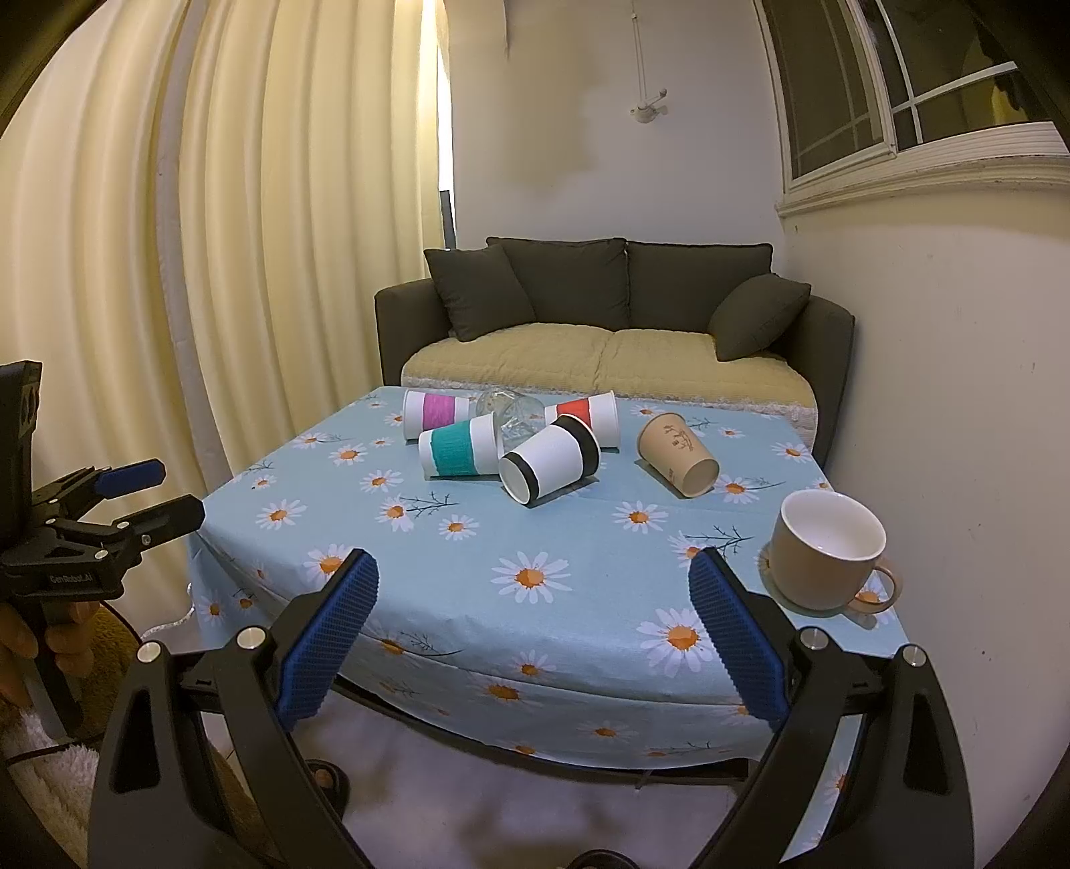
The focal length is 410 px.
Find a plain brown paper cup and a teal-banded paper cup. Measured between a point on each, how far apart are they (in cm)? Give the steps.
Plain brown paper cup: at (667, 442), depth ~ 43.2 cm
Teal-banded paper cup: at (466, 448), depth ~ 45.0 cm
Gap across the image ~ 22.0 cm
Depth gap = 45.0 - 43.2 = 1.8 cm
Distance = sqrt(gap across the image**2 + depth gap**2) = sqrt(22.0**2 + 1.8**2) = 22.1 cm
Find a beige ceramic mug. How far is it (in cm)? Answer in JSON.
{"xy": [826, 571], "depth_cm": 22.6}
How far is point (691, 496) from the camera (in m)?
0.420
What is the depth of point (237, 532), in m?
0.375
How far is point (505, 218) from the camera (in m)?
1.550
